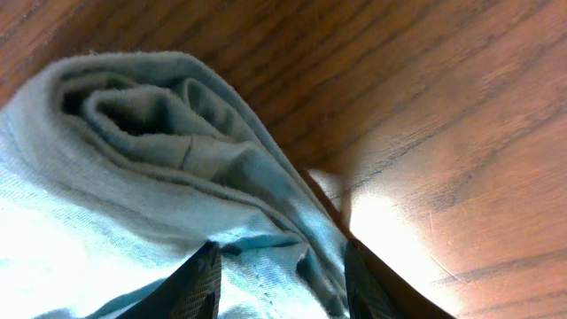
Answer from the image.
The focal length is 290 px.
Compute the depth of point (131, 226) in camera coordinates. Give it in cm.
7.8 centimetres.

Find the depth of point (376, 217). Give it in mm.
Looks like 97 millimetres.

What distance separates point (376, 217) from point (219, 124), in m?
approx 0.060 metres

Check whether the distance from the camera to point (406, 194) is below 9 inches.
yes

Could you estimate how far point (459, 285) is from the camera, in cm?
Maybe 11.2 centimetres.

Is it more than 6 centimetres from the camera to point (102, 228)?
yes

